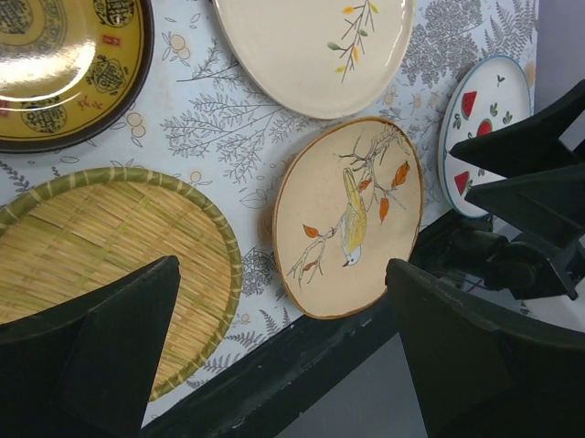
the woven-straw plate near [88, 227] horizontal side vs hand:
Left
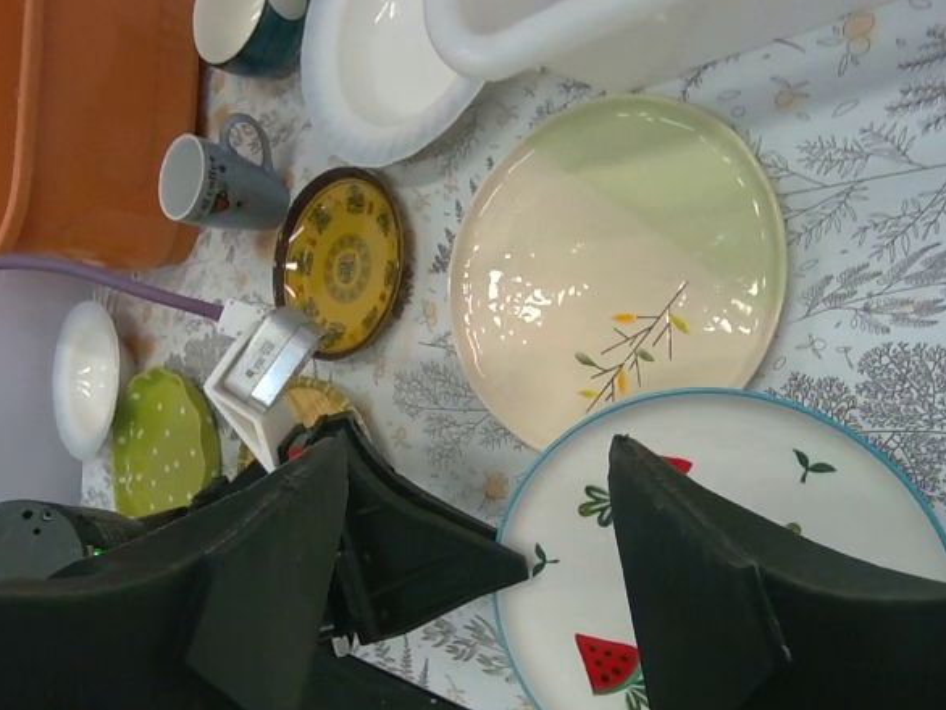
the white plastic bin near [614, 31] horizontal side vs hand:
Right
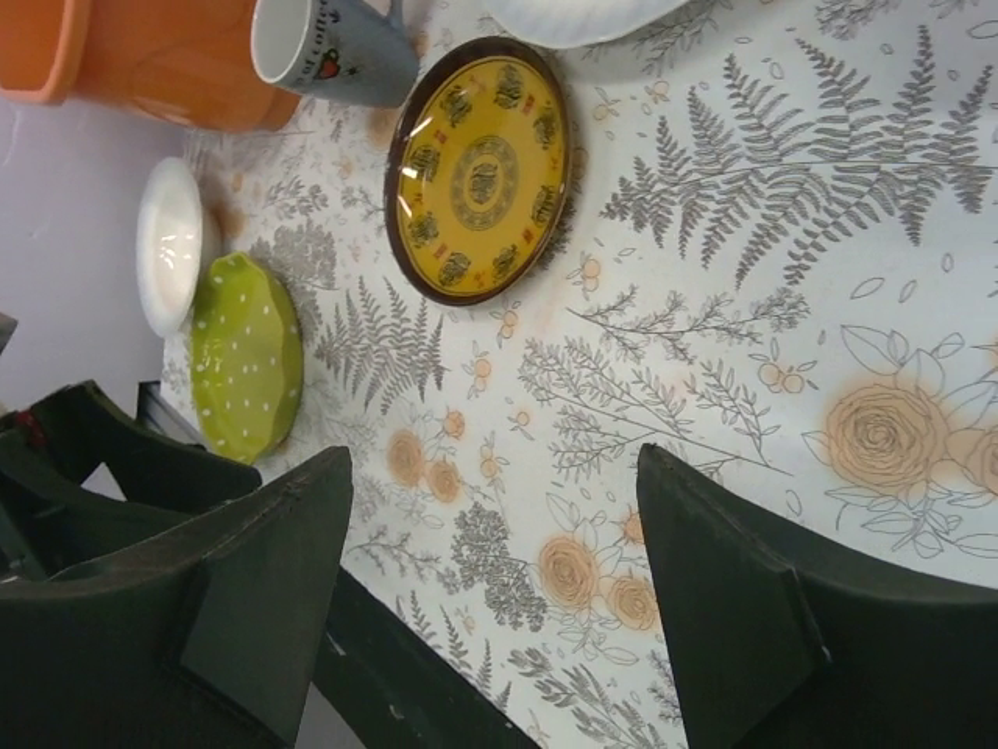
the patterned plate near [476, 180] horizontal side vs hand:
Left
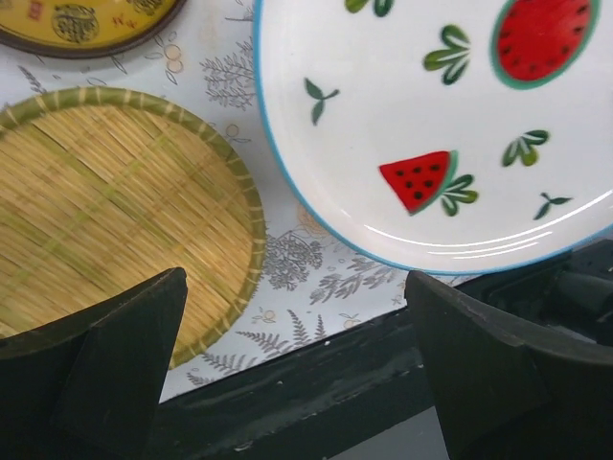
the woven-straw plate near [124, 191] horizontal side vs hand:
Left
